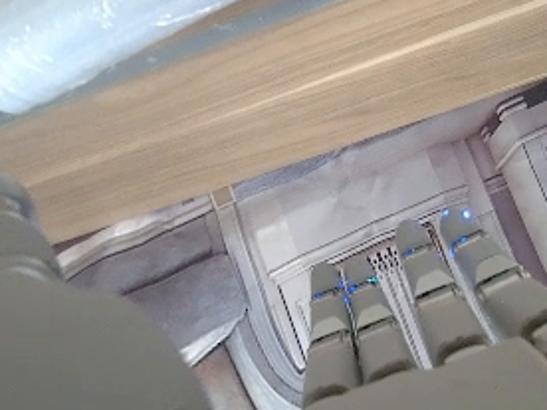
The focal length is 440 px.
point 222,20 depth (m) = 0.269
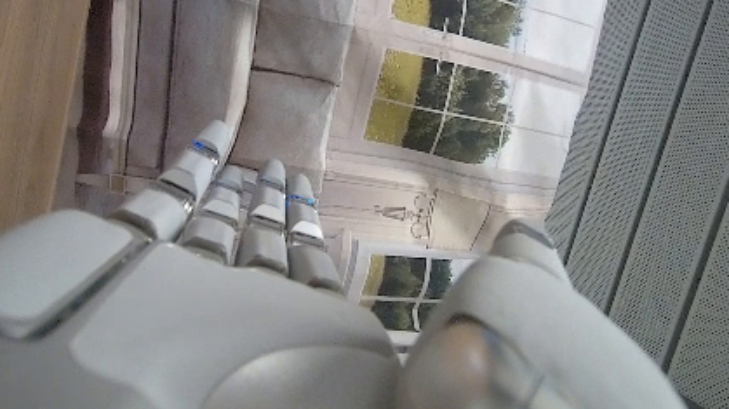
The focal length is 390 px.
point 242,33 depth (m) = 0.580
